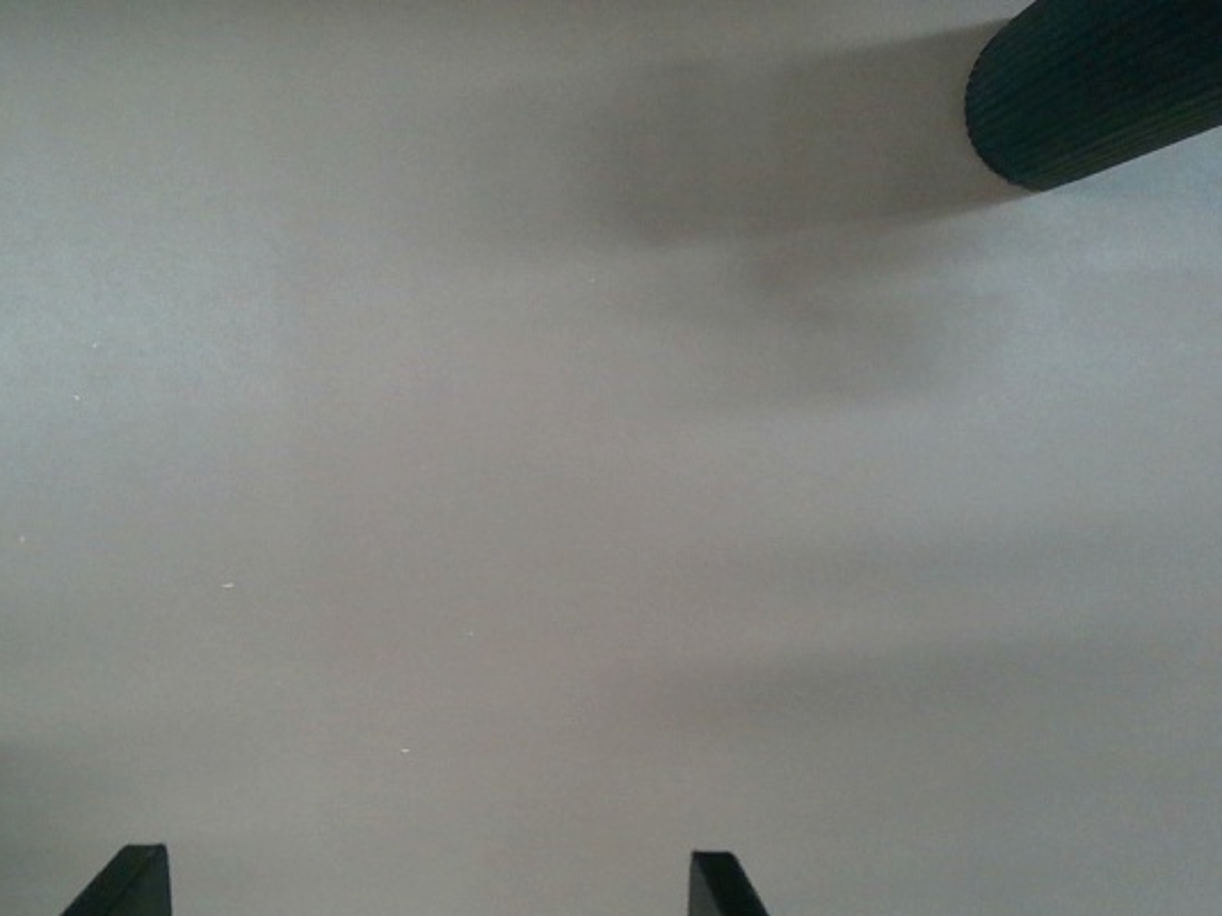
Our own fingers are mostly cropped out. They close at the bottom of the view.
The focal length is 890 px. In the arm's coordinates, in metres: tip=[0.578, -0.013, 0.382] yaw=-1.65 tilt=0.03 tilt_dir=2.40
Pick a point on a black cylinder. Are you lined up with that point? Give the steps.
Black cylinder: at (1081, 85)
Going straight down, the gripper lands at: (486, 559)
Error right in the picture ≈ 0.274 m
Error up in the picture ≈ 0.229 m
Picture right, in the arm's axes = (cos(yaw), sin(yaw)) = (cos(-1.65), sin(-1.65)) = (-0.079, -0.997)
Picture up, in the arm's axes = (-sin(yaw), cos(yaw)) = (0.997, -0.079)
Move = error right × picture right + error up × picture up = 0.274 × (-0.079, -0.997) + 0.229 × (0.997, -0.079) = (0.207, -0.291) m
Goal = tip + move = (0.578, -0.013) + (0.207, -0.291) = (0.785, -0.304) m
Distance to move = √(0.207² + (-0.291)²) = 0.357 m
Lined up (within 0.02 m)? 0.357 ≥ 0.02, so no
